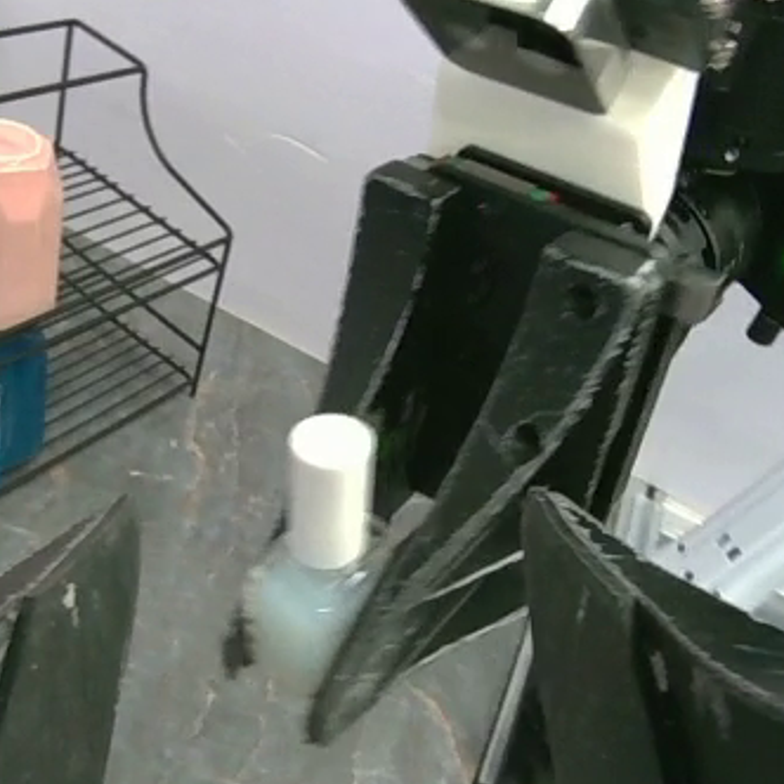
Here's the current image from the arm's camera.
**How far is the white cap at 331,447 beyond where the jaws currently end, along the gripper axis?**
approx. 1.0in

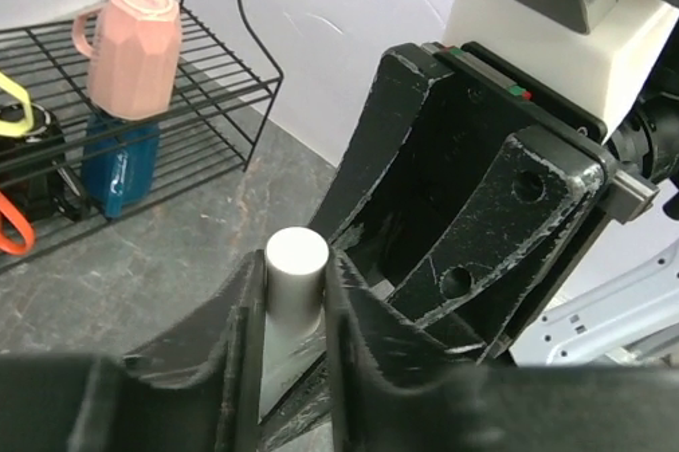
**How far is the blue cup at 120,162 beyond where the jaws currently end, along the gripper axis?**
approx. 11.8in

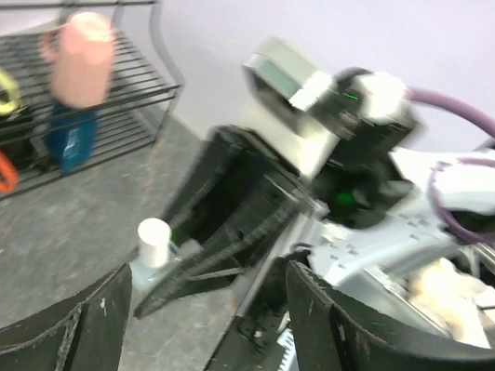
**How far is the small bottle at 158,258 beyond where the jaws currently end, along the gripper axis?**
approx. 1.4in

